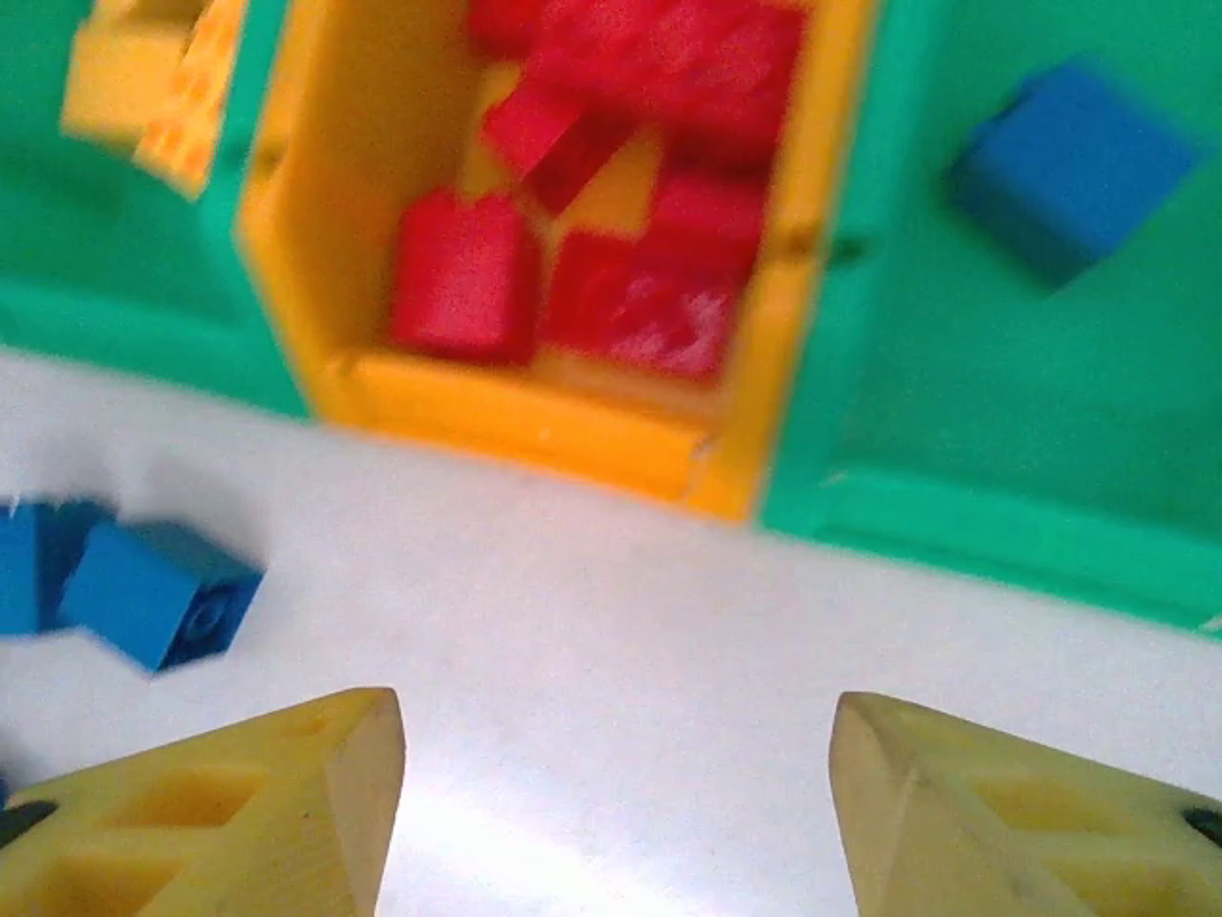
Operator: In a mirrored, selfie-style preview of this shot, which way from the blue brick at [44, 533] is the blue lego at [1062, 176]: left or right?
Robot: left
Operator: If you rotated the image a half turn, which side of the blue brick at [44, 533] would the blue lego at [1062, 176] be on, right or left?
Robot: left
